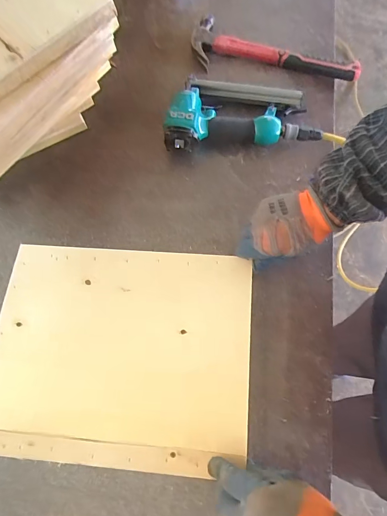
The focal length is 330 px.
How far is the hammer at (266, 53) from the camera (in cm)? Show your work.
Edge pixels: (193, 29), (358, 79)
Physical span across the view ~ 33.8 cm
Span in the image = sqrt((358 - 193)**2 + (79 - 29)**2) = 172 px
Depth = focal length * physical span / span in the image = 330 * 33.8 / 172 = 64.8 cm
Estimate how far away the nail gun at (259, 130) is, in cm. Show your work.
Edge pixels: (163, 141), (320, 131)
Physical span across the view ~ 27.6 cm
Span in the image = sqrt((320 - 163)**2 + (141 - 131)**2) = 157 px
Depth = focal length * physical span / span in the image = 330 * 27.6 / 157 = 58.0 cm
